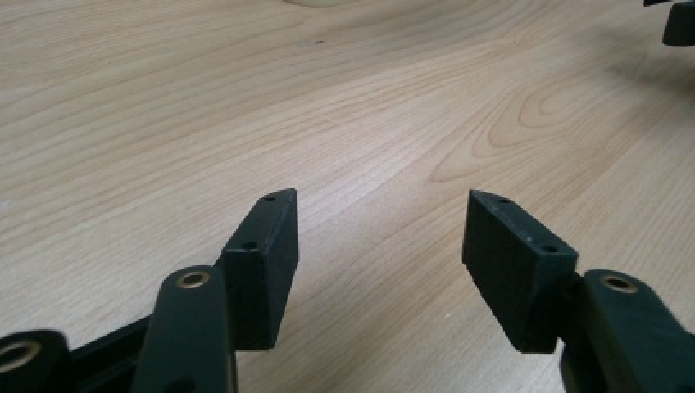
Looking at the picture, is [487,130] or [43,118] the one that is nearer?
[43,118]

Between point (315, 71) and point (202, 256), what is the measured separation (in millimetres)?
116

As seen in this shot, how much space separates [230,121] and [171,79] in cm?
3.9

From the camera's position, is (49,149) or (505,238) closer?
(505,238)

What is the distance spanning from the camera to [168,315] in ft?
0.187

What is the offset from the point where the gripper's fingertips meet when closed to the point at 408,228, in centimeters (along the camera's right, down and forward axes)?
(1.5, 0.5, 3.1)

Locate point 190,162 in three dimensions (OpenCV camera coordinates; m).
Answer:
(-0.063, -0.014, 0.143)

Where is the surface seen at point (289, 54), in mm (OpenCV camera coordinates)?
(-32, -78, 194)

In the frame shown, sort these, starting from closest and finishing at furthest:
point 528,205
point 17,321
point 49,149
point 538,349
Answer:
point 538,349
point 17,321
point 49,149
point 528,205

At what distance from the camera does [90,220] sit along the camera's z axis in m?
0.123

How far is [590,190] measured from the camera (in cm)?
17.9

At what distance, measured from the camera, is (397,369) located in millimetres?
114

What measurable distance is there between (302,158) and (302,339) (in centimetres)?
7.5

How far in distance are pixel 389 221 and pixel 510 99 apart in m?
0.123

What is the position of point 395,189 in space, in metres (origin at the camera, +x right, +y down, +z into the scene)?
(0.021, -0.003, 0.155)

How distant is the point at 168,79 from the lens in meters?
0.168

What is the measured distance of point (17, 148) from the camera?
0.133 meters

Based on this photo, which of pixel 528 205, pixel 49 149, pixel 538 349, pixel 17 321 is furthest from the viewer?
pixel 528 205

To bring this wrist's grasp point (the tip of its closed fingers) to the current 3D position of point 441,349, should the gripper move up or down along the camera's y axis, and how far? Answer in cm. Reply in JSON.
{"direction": "down", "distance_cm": 4.4}

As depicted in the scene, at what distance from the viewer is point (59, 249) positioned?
0.378ft

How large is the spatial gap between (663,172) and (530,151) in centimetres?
8.2

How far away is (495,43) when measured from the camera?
245mm

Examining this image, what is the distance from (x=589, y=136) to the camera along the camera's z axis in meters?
0.203

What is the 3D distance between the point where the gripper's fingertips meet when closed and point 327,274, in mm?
30

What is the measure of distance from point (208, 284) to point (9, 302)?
86 mm

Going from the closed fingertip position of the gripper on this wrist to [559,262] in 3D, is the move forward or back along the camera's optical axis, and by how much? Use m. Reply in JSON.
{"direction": "back", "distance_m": 0.046}

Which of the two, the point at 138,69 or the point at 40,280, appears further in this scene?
the point at 138,69
